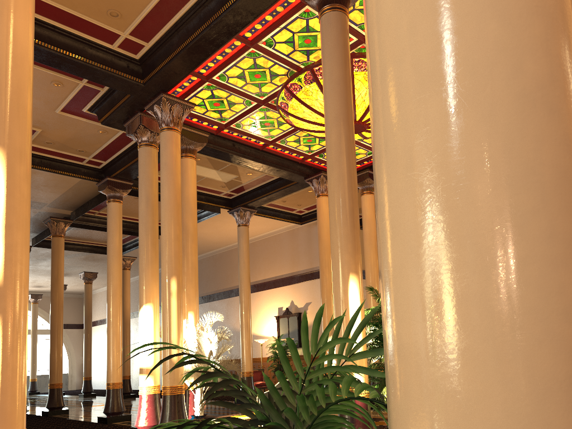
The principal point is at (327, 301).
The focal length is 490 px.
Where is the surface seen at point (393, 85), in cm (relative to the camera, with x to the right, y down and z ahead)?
(10, -34, 77)

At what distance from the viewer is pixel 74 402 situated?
19382 mm

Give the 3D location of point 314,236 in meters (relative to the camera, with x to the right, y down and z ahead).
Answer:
(-0.40, -2.37, 17.73)

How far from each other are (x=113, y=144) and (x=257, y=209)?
5.53m

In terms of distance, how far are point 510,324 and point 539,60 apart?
0.38 metres

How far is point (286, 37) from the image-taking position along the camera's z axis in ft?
24.6

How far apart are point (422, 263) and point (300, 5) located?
7349mm

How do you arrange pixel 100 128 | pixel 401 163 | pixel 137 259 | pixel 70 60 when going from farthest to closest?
1. pixel 137 259
2. pixel 100 128
3. pixel 70 60
4. pixel 401 163

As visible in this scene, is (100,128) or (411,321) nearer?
(411,321)

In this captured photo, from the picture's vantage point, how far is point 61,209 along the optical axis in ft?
50.1

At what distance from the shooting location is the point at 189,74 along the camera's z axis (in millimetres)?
8198

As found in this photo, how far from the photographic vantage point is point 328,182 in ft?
18.5

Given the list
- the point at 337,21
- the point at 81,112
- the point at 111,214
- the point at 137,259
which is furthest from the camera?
the point at 137,259

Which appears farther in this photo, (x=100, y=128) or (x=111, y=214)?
(x=111, y=214)

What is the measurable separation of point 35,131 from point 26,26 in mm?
8006

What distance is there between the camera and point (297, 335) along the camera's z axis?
59.0 ft

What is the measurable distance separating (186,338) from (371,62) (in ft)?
28.2

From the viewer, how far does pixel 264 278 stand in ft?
64.2

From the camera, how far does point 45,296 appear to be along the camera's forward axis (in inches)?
1230

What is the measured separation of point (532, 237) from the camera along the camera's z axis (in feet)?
2.16

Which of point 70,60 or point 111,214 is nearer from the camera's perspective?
point 70,60

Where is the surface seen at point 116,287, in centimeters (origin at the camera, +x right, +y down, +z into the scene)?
(-504, -33, 1177)

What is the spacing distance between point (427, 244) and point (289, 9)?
7.44 metres
